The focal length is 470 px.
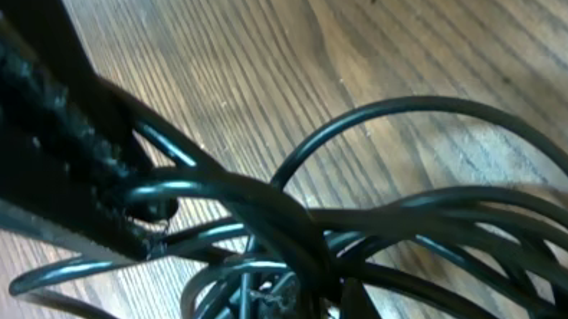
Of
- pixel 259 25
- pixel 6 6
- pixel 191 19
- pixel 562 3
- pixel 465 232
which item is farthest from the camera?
pixel 191 19

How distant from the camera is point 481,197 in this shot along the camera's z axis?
5.44 inches

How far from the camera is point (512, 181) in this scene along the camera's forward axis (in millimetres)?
144

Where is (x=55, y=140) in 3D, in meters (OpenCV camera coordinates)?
(-0.034, -0.003, 0.075)

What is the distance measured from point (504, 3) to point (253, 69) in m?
0.105

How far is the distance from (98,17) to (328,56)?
0.151 metres

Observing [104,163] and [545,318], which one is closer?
[104,163]

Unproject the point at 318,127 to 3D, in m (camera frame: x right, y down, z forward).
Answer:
(0.014, -0.013, 0.185)

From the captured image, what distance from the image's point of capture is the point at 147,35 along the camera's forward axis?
244 millimetres

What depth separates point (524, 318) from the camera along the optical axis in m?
0.141

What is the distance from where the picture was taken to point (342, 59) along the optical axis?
180 mm

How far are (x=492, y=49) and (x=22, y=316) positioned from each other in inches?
11.29

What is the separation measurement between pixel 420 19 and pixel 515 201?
7.3cm

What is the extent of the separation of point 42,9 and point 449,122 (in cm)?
12.7

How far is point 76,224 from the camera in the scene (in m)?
0.079

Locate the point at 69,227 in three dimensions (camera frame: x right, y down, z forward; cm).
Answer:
(-3.3, 1.0, 7.8)

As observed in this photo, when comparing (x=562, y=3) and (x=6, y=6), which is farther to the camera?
(x=562, y=3)

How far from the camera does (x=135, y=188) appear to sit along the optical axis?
83 mm

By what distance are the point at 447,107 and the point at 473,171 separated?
0.077 feet

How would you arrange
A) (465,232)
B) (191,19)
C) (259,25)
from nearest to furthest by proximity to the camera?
(465,232) < (259,25) < (191,19)

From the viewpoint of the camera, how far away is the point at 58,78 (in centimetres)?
7.1

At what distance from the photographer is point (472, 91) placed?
152 mm
